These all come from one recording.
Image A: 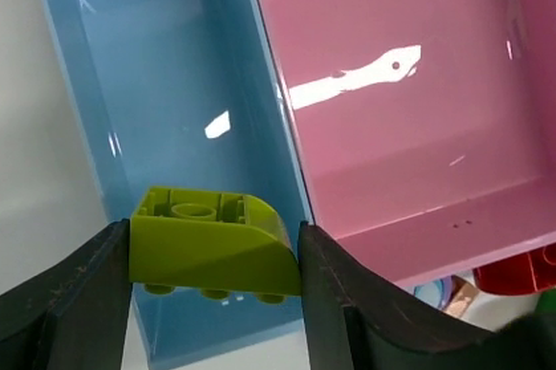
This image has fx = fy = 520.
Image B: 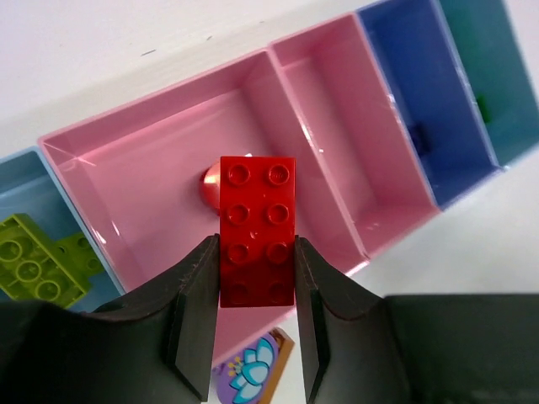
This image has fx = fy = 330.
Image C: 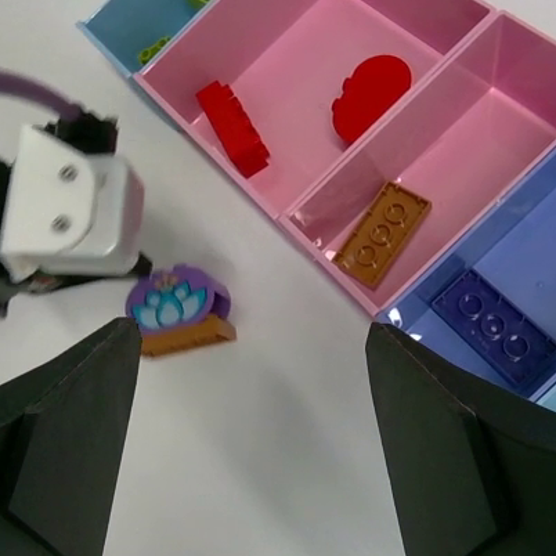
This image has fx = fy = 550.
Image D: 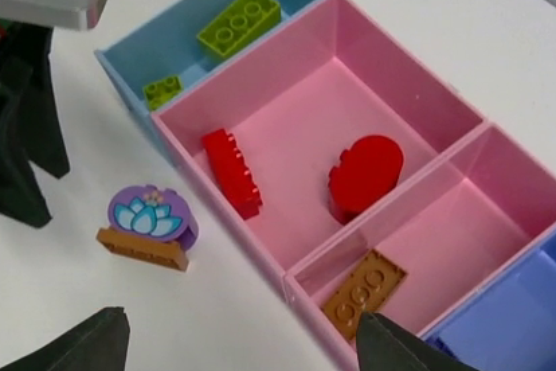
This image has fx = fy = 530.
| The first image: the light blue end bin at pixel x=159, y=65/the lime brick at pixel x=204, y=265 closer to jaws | the lime brick |
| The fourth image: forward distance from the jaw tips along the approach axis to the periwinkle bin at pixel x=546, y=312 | 11.6 centimeters |
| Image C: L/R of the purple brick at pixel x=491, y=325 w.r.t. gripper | right |
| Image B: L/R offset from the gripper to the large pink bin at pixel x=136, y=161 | left by 9.8 centimeters |
